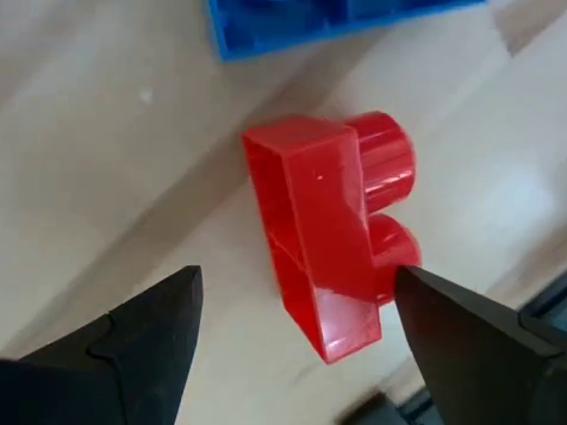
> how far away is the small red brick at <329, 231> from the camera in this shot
Roughly 91 mm from the viewpoint.
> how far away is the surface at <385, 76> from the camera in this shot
Roughly 105 mm from the viewpoint.
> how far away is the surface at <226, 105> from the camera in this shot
Roughly 98 mm from the viewpoint.
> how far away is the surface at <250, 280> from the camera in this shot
Roughly 120 mm from the viewpoint.
